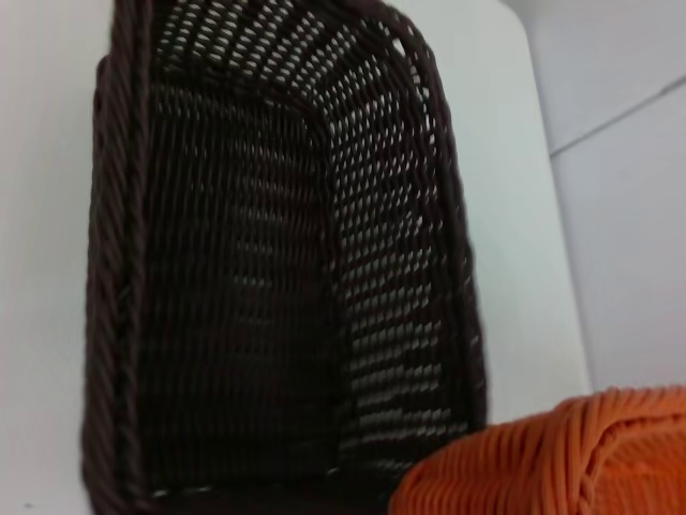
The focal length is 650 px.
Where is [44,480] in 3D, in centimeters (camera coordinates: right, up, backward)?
(-13.2, -9.6, -28.3)

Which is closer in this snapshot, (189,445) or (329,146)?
(189,445)

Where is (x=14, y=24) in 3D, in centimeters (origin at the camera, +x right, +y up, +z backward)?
(-17.6, 12.3, -34.3)

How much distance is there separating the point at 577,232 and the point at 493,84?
16.7cm

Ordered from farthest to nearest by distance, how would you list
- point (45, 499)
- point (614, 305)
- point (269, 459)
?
point (614, 305) > point (269, 459) > point (45, 499)

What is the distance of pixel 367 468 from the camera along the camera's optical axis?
0.369m

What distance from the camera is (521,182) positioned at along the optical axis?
622mm

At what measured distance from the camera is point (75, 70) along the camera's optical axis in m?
0.357

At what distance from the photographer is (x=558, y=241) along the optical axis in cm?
63.1

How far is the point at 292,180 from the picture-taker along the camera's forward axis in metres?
0.425

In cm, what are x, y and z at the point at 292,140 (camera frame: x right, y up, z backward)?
(-3.9, 8.0, -43.6)

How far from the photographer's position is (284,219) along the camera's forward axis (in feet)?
1.346

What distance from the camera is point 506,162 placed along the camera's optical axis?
61.6 cm

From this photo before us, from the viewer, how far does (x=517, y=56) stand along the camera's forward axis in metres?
0.698

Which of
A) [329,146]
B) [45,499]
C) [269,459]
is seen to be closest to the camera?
[45,499]

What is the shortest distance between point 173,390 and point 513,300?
1.058 ft

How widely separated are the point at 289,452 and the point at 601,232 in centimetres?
38.9

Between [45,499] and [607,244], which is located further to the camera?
[607,244]

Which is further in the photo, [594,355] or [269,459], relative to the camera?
[594,355]

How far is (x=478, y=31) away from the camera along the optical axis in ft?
2.166

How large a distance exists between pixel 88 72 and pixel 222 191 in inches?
3.78

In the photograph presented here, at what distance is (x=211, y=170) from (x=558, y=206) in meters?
0.392

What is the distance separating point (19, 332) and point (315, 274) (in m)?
0.174
